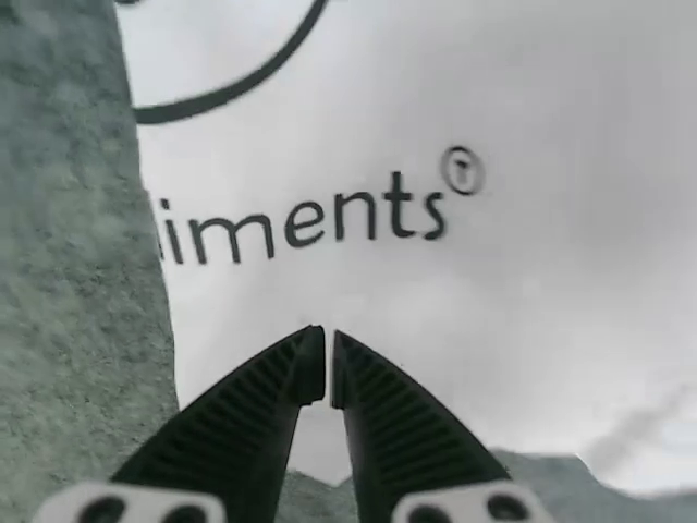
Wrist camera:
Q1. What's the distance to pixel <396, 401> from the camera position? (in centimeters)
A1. 10.3 cm

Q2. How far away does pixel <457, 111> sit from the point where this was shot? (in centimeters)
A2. 13.0 cm

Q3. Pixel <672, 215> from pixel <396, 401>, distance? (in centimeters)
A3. 9.8 cm

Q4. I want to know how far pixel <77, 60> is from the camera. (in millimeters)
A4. 127 mm

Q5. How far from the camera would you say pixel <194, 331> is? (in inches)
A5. 6.5 in

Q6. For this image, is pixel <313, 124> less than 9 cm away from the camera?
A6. no

